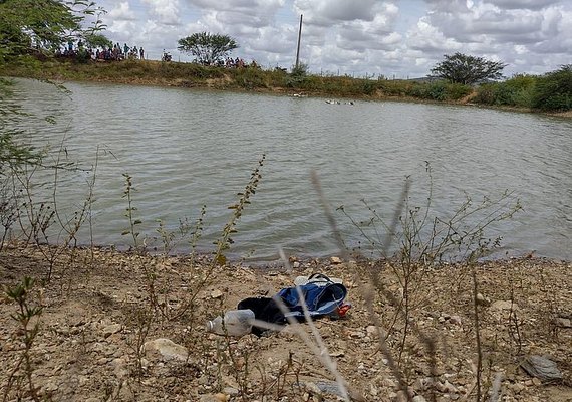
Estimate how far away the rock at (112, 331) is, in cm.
361.4
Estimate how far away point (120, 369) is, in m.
3.089
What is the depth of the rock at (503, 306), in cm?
496.9
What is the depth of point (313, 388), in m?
3.092
